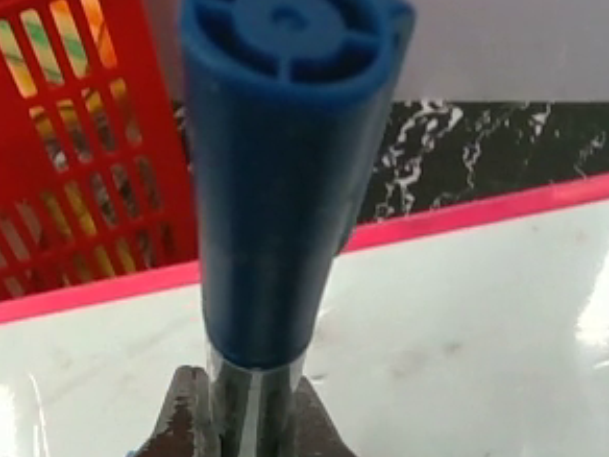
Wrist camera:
**Question:** So how far is the spot at (169,203) from the spot at (405,261)?
[A] 31.6 cm [B] 17.5 cm
**Answer:** [A] 31.6 cm

**Question:** From this vantage point, how far off is the spot at (445,259)?
[A] 20.6 cm [B] 62.6 cm [C] 109.0 cm [D] 35.9 cm
**Answer:** [A] 20.6 cm

**Question:** How far does the camera sit from the spot at (405,261)?
[A] 172.7 cm [B] 20.7 cm [C] 42.0 cm [D] 85.2 cm
**Answer:** [B] 20.7 cm

